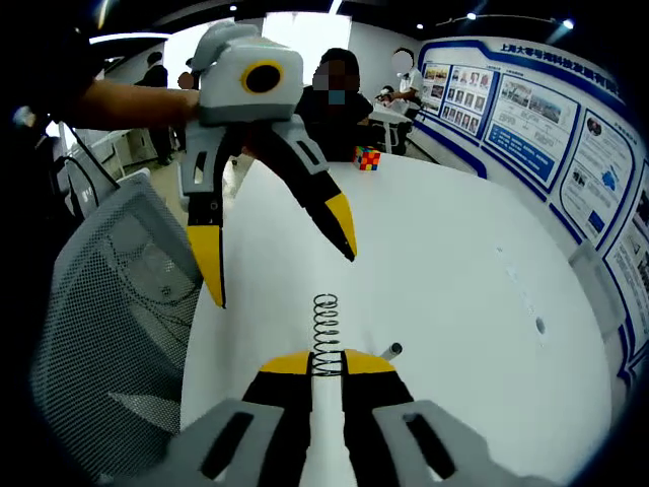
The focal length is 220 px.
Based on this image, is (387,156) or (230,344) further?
(387,156)

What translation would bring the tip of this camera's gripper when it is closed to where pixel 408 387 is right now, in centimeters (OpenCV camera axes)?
(8.5, 9.1, 6.7)

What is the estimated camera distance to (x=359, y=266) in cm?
31.0

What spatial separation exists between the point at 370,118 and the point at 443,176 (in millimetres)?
1504

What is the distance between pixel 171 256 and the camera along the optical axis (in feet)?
0.775

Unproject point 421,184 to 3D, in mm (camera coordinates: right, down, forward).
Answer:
(268, -192, 557)

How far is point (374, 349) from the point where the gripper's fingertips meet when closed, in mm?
120

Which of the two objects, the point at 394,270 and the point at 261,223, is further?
the point at 261,223

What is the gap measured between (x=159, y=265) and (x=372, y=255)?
1.033 ft

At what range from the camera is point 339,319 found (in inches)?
9.78

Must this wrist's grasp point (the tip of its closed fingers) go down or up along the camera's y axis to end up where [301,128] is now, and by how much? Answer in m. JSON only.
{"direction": "up", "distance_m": 0.166}

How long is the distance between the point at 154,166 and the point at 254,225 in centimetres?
333.1

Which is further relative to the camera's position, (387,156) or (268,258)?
(387,156)

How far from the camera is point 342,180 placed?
1.630ft

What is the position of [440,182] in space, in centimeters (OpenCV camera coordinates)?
(36.1, -22.1, 59.8)

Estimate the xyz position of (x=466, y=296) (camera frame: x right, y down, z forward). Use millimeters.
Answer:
(225, 75, 290)

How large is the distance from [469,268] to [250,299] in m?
0.370

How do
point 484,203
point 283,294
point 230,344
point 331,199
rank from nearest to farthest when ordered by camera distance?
point 331,199 < point 230,344 < point 283,294 < point 484,203

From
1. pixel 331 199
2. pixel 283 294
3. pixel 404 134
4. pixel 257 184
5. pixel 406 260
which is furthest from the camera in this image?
pixel 404 134

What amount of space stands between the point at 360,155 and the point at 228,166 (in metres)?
2.115

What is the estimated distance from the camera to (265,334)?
0.726 feet

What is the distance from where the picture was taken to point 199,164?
11.9cm

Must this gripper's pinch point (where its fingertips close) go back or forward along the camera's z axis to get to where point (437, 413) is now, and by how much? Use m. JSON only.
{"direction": "back", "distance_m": 0.081}

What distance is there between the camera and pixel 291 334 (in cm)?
22.6

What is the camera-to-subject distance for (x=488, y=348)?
0.224 metres

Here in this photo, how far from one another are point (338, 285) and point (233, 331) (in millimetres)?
146

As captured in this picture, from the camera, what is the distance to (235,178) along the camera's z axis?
195.0 cm
